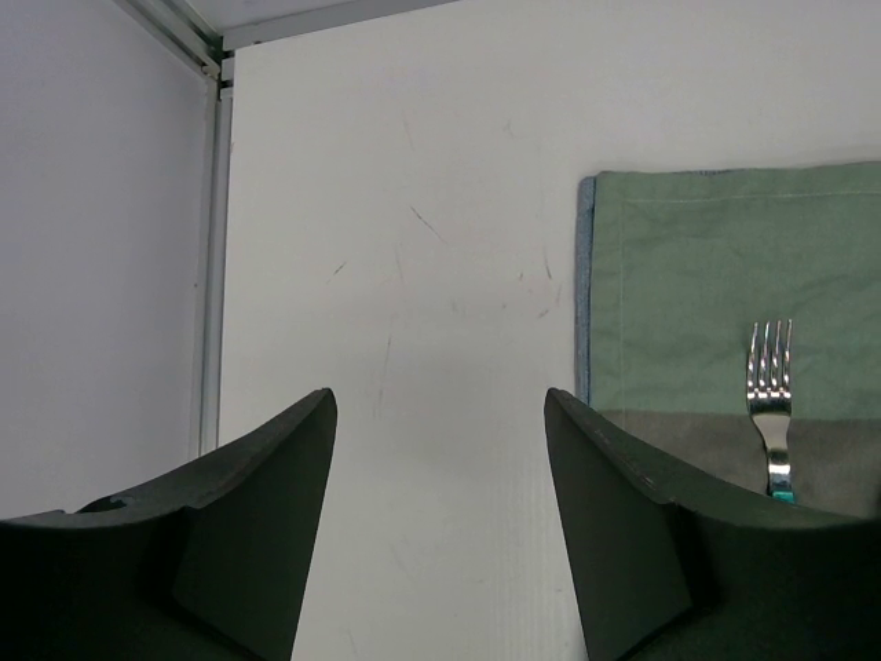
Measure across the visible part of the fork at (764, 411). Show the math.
True span ≈ 2.3 cm
Endpoints: (749, 411), (790, 411)
Apparent span = 790 - 749 = 41 px
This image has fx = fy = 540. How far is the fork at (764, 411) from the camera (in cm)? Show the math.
Distance = focal length × true span / apparent span = 540 × 2.3 / 41 = 30.3 cm
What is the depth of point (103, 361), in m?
0.408
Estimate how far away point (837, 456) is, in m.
0.310
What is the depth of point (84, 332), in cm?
39.4
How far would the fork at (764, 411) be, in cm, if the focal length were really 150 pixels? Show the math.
Distance = focal length × true span / apparent span = 150 × 2.3 / 41 = 8.4 cm
